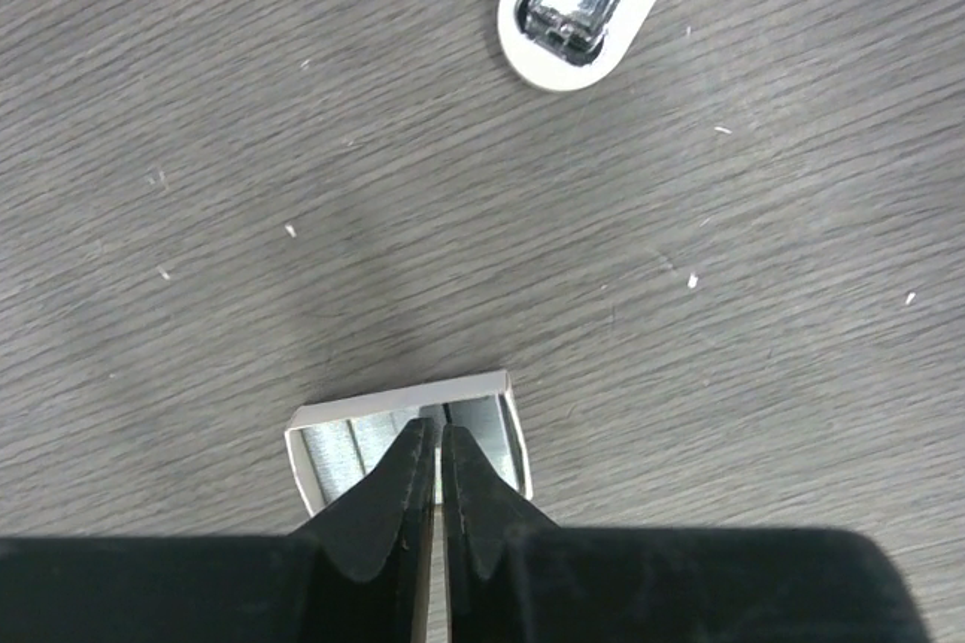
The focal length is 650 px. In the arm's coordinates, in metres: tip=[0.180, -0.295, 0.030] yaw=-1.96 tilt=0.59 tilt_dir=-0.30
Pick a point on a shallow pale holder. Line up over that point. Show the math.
Shallow pale holder: pixel (342, 431)
Spot straight below the gripper: (436, 413)
Gap right in the picture ≈ -0.023 m
Gap up in the picture ≈ -0.003 m
Picture right, in the arm's axes = (cos(yaw), sin(yaw)) = (cos(-1.96), sin(-1.96)) = (-0.379, -0.925)
Picture up, in the arm's axes = (-sin(yaw), cos(yaw)) = (0.925, -0.379)
Move = gap right × picture right + gap up × picture up = -0.023 × (-0.379, -0.925) + (-0.003) × (0.925, -0.379) = (0.006, 0.022) m
Goal = tip + move = (0.180, -0.295) + (0.006, 0.022) = (0.186, -0.273) m
Distance to move = √(0.006² + 0.022²) = 0.023 m
Lined up before moving (within 0.02 m)? 0.023 ≥ 0.02, so no
